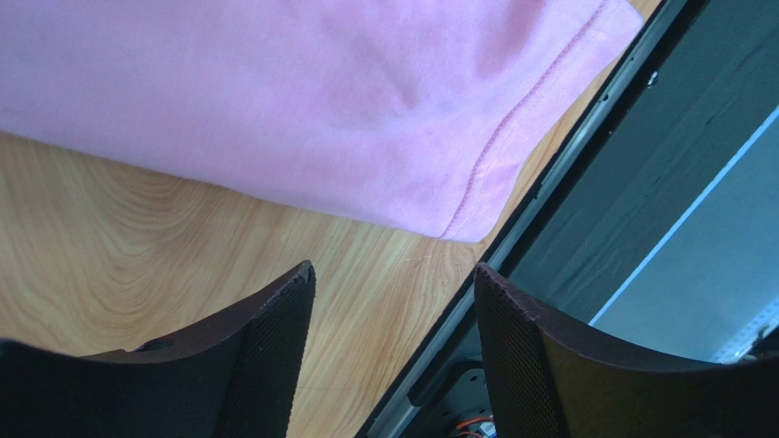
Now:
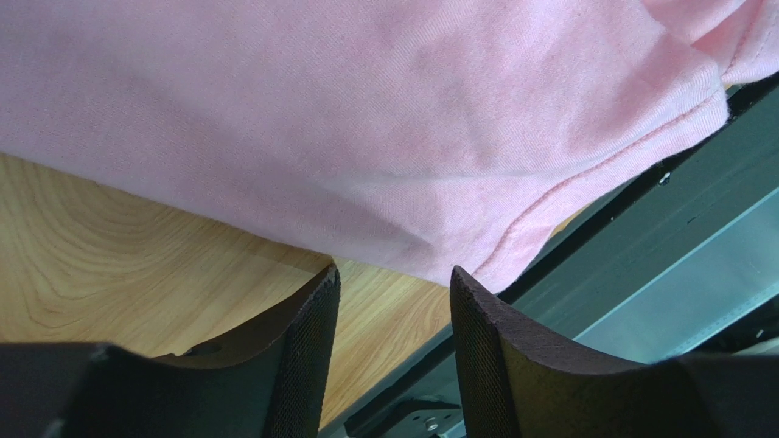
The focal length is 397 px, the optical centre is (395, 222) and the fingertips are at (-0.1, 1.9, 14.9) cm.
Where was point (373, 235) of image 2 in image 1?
[344, 190]
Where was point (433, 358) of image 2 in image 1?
[470, 316]
